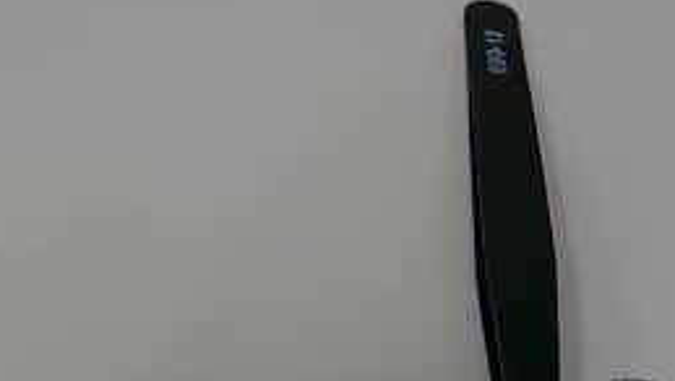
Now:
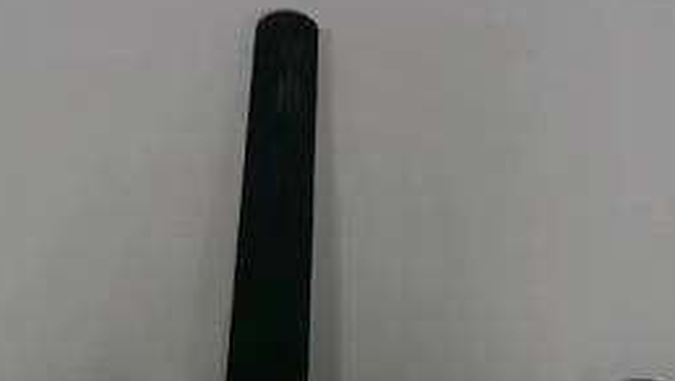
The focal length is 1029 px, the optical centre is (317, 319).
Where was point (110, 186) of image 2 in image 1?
out of view
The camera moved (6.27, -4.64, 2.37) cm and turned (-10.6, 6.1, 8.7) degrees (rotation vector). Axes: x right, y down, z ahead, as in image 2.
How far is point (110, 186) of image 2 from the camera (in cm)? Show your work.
Match in image 1: out of view, so can't triangulate
Depth by eye ≈ 12.3 cm
